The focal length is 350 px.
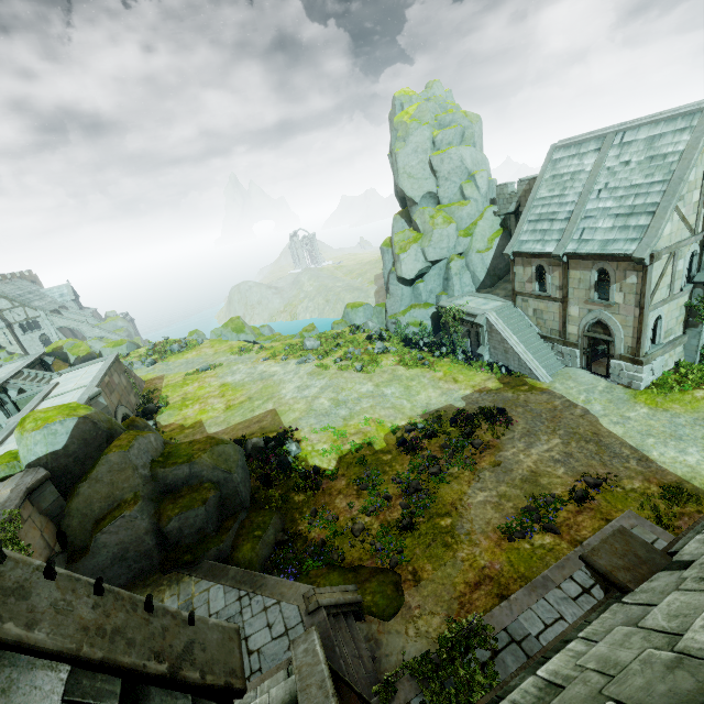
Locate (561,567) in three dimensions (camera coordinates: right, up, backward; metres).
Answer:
(6.65, -6.83, -11.17)

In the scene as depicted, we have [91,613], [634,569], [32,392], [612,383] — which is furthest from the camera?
[32,392]

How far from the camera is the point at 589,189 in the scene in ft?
66.5

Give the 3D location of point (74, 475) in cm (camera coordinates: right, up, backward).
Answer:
(-1190, -530, -1508)

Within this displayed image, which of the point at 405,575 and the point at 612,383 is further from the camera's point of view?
the point at 612,383

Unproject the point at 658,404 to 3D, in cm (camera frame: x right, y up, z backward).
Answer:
(1594, -272, -1831)

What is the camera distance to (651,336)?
1903 cm

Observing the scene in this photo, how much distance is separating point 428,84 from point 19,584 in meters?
59.1

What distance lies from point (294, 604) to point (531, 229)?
2437cm

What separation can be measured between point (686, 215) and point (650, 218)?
81.3 inches

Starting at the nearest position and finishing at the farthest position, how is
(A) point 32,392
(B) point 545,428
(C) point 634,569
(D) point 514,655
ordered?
(C) point 634,569 < (D) point 514,655 < (B) point 545,428 < (A) point 32,392

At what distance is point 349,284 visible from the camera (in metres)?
74.6

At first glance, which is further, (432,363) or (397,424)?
(432,363)

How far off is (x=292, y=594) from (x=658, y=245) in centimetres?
2246

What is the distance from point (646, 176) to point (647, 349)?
29.4ft

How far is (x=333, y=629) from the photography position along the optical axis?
11.3m

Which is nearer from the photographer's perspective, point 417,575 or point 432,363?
point 417,575

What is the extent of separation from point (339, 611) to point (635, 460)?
46.4 ft

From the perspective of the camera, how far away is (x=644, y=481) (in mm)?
14570

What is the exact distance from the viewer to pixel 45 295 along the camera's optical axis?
6644cm

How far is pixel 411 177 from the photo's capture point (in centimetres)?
3188

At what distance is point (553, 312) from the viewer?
2308 cm

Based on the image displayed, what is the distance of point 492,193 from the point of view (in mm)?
31094
